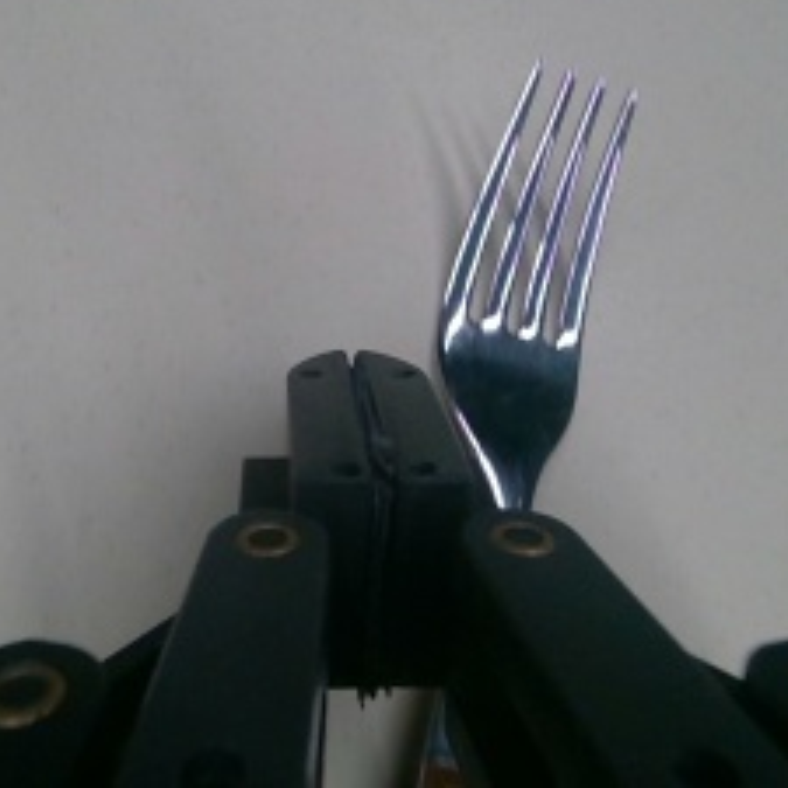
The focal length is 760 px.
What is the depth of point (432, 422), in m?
0.082
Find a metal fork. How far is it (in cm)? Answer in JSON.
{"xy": [506, 341], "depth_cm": 12.5}
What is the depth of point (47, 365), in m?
0.111
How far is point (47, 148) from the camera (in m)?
0.125
